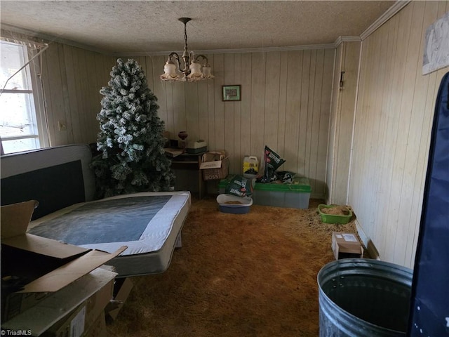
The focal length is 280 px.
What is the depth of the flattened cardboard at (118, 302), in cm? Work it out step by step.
Endpoints: (131, 278), (106, 320)
Physical size: about 33.4 cm
Apparent size = sqrt((131 - 106)^2 + (320 - 278)^2) = 49 px
Distance from the camera = focal length * physical size / apparent size = 280 * 33.4 / 49 = 190.9 cm
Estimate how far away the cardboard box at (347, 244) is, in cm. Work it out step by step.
Endpoints: (331, 246), (362, 246)
Physical size: about 27.0 cm
Apparent size = 362 - 331 = 31 px
Distance from the camera = focal length * physical size / apparent size = 280 * 27.0 / 31 = 243.9 cm
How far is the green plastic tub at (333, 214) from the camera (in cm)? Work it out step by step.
Endpoints: (318, 213), (353, 214)
Physical size: about 40.8 cm
Apparent size = sqrt((353 - 318)^2 + (214 - 213)^2) = 35 px
Distance from the camera = focal length * physical size / apparent size = 280 * 40.8 / 35 = 326.4 cm
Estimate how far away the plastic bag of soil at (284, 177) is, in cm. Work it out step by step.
Endpoints: (275, 175), (294, 177)
Physical size: about 27.5 cm
Apparent size = sqrt((294 - 275)^2 + (177 - 175)^2) = 19 px
Distance from the camera = focal length * physical size / apparent size = 280 * 27.5 / 19 = 405.3 cm
